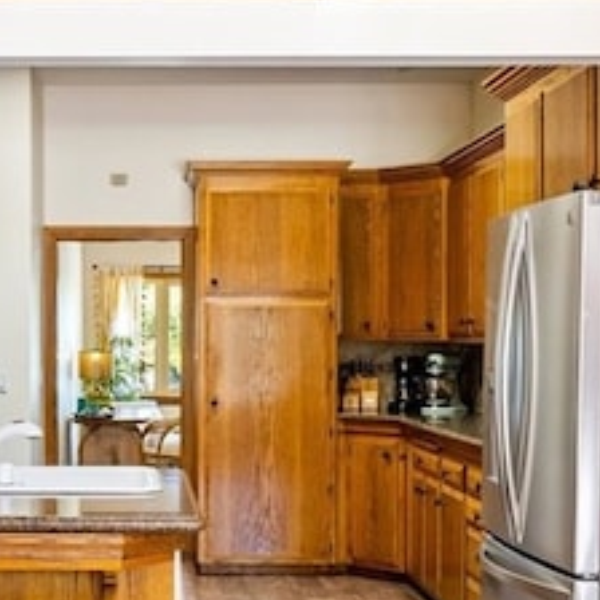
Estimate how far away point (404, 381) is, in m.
7.012
